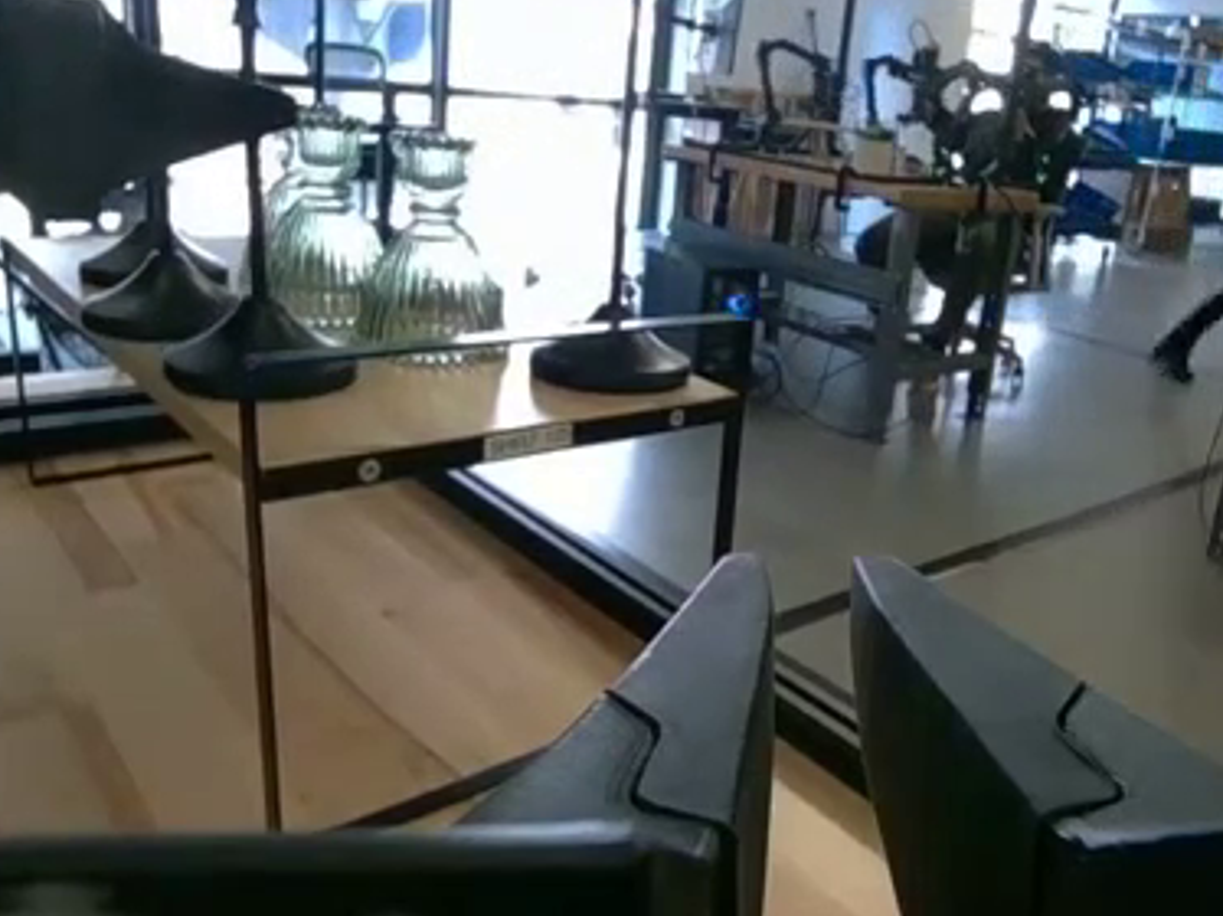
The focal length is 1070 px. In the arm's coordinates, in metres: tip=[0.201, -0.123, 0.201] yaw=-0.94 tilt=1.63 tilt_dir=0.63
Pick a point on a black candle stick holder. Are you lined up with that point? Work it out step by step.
Black candle stick holder: at (165, 302)
Going straight down, the gripper lands: below the picture
Error right in the picture ~ -0.245 m
Error up in the picture ~ 0.343 m
Picture right, in the arm's axes = (cos(yaw), sin(yaw)) = (cos(-0.94), sin(-0.94)) = (0.590, -0.808)
Picture up, in the arm's axes = (-sin(yaw), cos(yaw)) = (0.808, 0.590)
Move = error right * picture right + error up * picture up = -0.245 * (0.590, -0.808) + 0.343 * (0.808, 0.590) = (0.133, 0.400) m
New position = tip + move = (0.201, -0.123) + (0.133, 0.400) = (0.334, 0.277) m
Length of the move = sqrt(0.133**2 + 0.400**2) = 0.422 m
Lined up (within 0.02 m)? 0.422 >= 0.02, so no
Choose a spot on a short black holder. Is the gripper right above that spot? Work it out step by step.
Short black holder: at (207, 371)
Going straight down, the gripper lands: below the picture
Error right in the picture ~ -0.196 m
Error up in the picture ~ 0.274 m
Picture right, in the arm's axes = (cos(yaw), sin(yaw)) = (cos(-0.94), sin(-0.94)) = (0.590, -0.808)
Picture up, in the arm's axes = (-sin(yaw), cos(yaw)) = (0.808, 0.590)
Move = error right * picture right + error up * picture up = -0.196 * (0.590, -0.808) + 0.274 * (0.808, 0.590) = (0.106, 0.320) m
New position = tip + move = (0.201, -0.123) + (0.106, 0.320) = (0.307, 0.197) m
Length of the move = sqrt(0.106**2 + 0.320**2) = 0.337 m
Lined up (within 0.02 m)? 0.337 >= 0.02, so no
